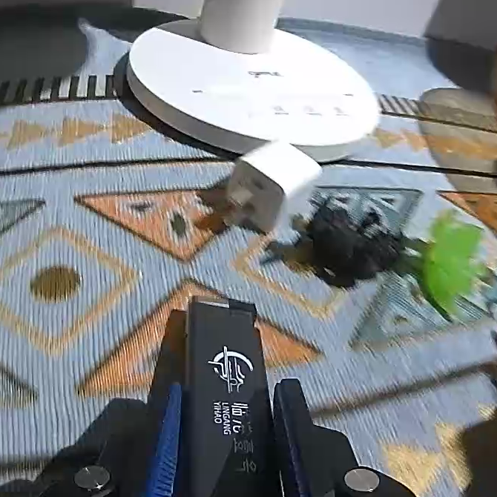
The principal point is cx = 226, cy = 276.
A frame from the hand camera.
### Locate the white charger in 3D relative to the camera. Output x, y, z in centimeters, where the axes are x right, y down, z forward.
(2.1, -4.0, 17.6)

